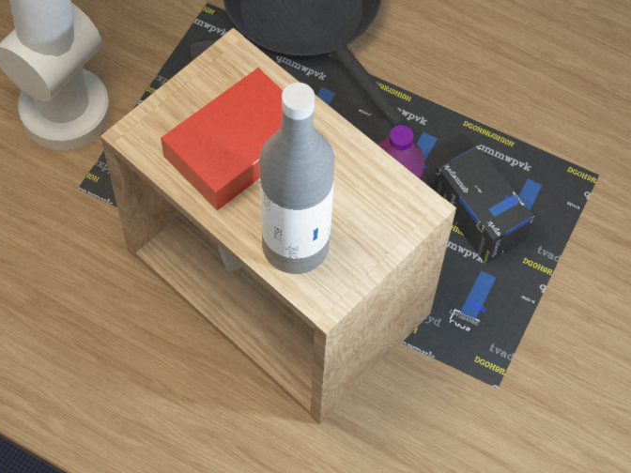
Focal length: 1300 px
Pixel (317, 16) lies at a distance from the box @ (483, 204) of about 0.43m.
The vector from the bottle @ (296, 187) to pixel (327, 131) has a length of 0.27m.
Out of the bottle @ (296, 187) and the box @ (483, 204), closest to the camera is the bottle.
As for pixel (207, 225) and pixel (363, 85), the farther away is pixel (363, 85).
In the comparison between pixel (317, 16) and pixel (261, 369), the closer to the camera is pixel (261, 369).
